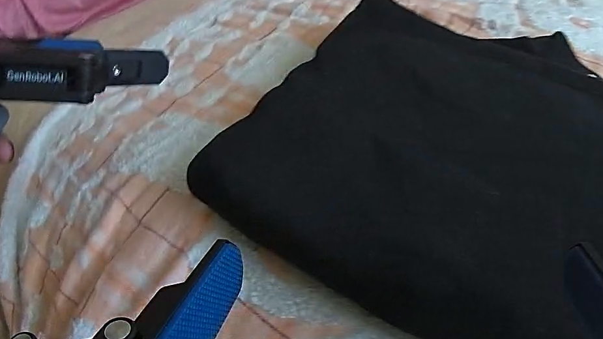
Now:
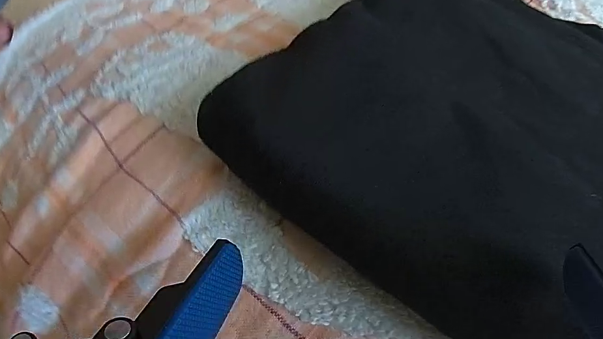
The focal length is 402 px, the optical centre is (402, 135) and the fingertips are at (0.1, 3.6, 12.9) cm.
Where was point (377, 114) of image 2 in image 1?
[315, 156]
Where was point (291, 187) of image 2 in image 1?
[254, 219]
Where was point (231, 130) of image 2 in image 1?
[210, 185]
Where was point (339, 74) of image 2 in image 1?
[286, 130]
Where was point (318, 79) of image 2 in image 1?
[270, 137]
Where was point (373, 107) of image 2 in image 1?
[311, 151]
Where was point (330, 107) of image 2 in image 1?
[279, 156]
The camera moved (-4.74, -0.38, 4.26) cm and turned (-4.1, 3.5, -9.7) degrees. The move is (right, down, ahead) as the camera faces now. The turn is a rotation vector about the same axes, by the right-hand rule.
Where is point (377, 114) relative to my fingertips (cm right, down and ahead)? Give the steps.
In image 1: (315, 156)
Lens distortion: small
With the camera's turn undone = (315, 156) rotated by (4.1, -3.5, 9.7) degrees = (289, 110)
Disparity in x = 289 - 377 = -88 px
Pixels from centre = 289 - 402 = -113 px
Depth = (focal length * move right - pixels from centre * move ahead) / disparity = (402 * (-4.74) - (-113) * 4.26) / (-88) = (-1905.48 - (-481.38)) / (-88) = -1424.1 / (-88) = 16.2 cm
Right of the camera = (x - centre x) * depth / focal length = (377 - 402) * 16.2 / 402 = -1.0 cm
Down from the camera = (y - centre y) * depth / focal length = (114 - 135) * 16.2 / 402 = -0.8 cm
From the fingertips = (right, down, depth) - fingertips = (-1.0, -0.8, 16.2) - (0.1, 3.6, 12.9) = (-1.1, -4.4, 3.3) cm
Would the fingertips close on that exact spot? no
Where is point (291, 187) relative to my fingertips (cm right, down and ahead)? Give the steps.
In image 1: (254, 219)
Lens distortion: too large to triangulate
Depth ~ 13.1 cm
Right of the camera ~ -3.8 cm
Down from the camera ~ 1.7 cm
From the fingertips = (right, down, depth) - fingertips = (-3.8, 1.7, 13.1) - (0.1, 3.6, 12.9) = (-3.9, -1.9, 0.2) cm
Would the fingertips close on that exact spot? maybe
